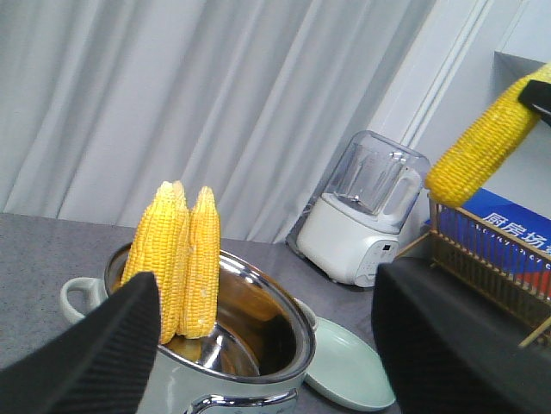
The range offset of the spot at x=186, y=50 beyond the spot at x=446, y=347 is 65.5 centimetres.
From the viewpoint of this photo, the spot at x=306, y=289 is 95.4 centimetres away.
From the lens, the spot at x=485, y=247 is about 132.4 centimetres away.
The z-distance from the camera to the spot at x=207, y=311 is 50.3 centimetres.
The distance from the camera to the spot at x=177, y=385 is 35.3 centimetres.
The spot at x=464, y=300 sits 136.7 centimetres from the camera.
